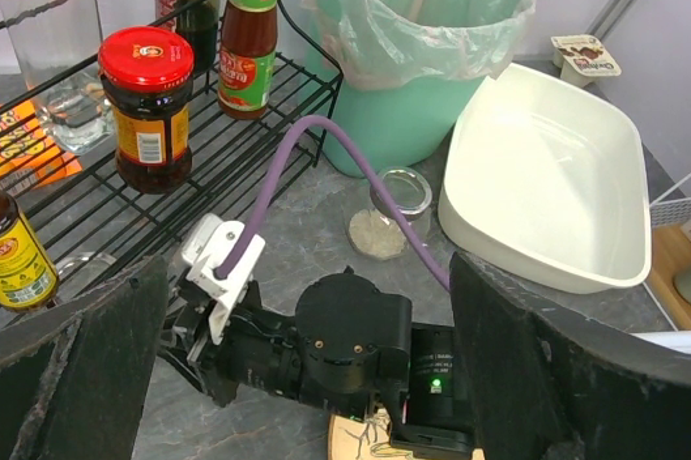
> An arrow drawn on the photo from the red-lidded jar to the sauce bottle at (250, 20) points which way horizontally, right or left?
right
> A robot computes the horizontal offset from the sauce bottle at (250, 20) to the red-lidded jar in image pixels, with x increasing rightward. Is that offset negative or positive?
negative
